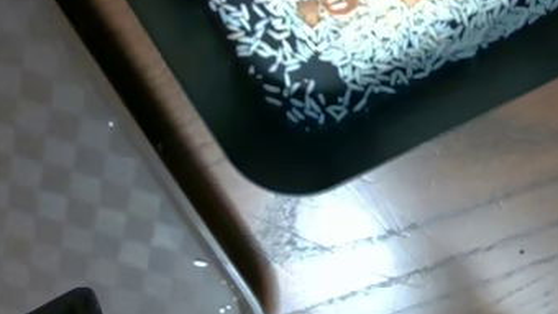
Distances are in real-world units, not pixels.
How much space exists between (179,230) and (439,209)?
0.365 ft

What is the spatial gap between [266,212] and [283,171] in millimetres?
47

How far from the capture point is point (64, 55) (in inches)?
8.55

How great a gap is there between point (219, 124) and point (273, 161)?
26 millimetres

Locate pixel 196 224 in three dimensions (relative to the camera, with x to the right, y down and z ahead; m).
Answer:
(-0.033, 0.028, 0.227)

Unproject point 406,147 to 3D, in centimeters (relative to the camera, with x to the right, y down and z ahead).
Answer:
(4.1, -0.3, 16.9)

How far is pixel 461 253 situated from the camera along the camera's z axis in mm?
226

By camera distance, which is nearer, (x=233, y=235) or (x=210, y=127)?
(x=210, y=127)

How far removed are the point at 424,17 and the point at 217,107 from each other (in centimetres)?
8.1

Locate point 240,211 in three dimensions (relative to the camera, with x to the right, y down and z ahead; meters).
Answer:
(-0.016, 0.023, 0.235)

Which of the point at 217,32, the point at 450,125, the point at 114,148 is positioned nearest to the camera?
the point at 450,125

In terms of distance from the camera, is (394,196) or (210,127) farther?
(394,196)

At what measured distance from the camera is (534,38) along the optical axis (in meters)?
0.181

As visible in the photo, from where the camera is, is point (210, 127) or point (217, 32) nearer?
point (210, 127)

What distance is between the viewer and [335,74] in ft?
0.666

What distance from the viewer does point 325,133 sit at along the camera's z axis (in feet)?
0.690

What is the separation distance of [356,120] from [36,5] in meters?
0.128

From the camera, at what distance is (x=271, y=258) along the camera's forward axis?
241 millimetres

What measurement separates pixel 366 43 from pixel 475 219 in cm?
8.9

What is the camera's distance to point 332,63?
0.661ft

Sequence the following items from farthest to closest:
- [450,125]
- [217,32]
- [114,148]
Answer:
[114,148], [217,32], [450,125]

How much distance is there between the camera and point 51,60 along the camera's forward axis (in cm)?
21.9

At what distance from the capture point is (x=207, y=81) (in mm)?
186
